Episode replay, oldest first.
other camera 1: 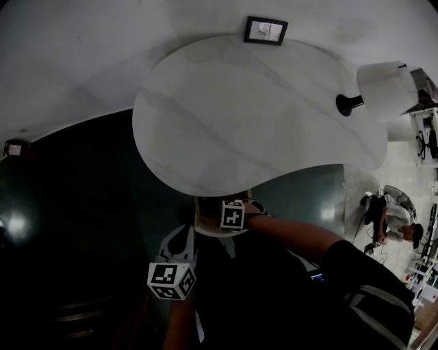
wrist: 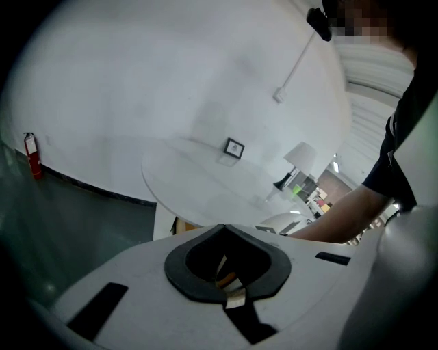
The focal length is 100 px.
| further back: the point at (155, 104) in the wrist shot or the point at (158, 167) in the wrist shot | The point at (155, 104) in the wrist shot |
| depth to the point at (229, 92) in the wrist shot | 534 mm |
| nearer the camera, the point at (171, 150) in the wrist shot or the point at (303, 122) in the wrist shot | The point at (171, 150) in the wrist shot |
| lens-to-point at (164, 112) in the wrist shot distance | 504 mm |
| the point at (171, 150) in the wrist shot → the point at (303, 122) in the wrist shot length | 1160 mm |
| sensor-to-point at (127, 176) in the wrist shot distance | 632 mm |
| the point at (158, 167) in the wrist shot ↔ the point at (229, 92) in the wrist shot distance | 606 mm |
